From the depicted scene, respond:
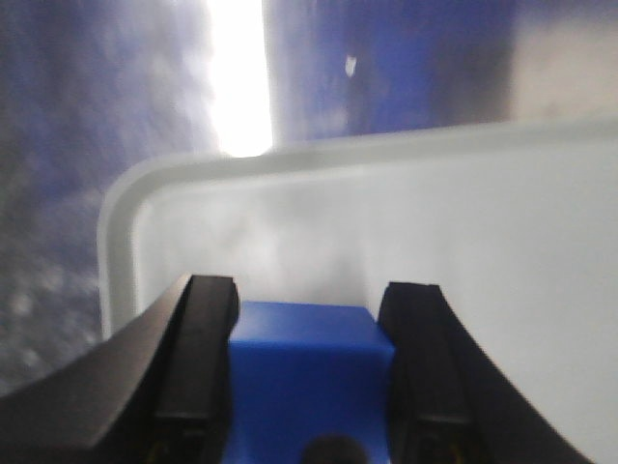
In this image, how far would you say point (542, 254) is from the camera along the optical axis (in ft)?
0.797

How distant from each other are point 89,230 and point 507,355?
0.691 ft

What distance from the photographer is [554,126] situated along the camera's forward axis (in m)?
0.249

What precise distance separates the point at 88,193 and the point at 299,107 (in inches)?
4.30

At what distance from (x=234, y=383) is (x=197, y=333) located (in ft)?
0.039

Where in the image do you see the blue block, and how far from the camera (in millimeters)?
[309,372], 92 millimeters

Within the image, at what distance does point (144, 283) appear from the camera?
21.8 centimetres

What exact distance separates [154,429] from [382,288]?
17.0 centimetres

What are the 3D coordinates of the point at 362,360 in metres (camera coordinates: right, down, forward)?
(0.012, 0.029, 0.092)

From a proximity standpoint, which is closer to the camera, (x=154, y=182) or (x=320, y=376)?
(x=320, y=376)

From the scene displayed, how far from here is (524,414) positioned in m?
0.073

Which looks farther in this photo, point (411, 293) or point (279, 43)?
point (279, 43)

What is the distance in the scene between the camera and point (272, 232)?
0.740 feet

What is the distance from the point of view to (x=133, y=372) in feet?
0.245

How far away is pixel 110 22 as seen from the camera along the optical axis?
237mm

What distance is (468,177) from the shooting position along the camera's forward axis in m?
0.239

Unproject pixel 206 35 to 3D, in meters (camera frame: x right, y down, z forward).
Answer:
(-0.046, -0.087, 0.239)

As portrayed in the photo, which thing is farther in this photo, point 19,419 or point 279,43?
point 279,43
